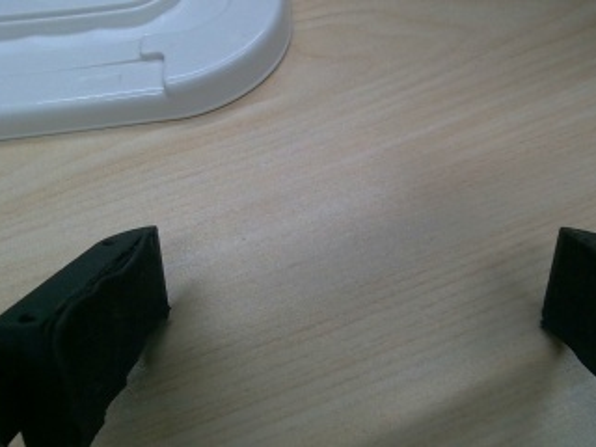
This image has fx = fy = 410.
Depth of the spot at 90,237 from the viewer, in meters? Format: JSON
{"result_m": 0.115}
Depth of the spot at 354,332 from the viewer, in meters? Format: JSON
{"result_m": 0.099}
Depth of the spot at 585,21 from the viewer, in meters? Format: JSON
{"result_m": 0.141}
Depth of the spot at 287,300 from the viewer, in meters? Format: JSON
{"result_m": 0.104}
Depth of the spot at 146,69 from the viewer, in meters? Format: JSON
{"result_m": 0.128}
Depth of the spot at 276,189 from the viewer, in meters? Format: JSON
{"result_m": 0.118}
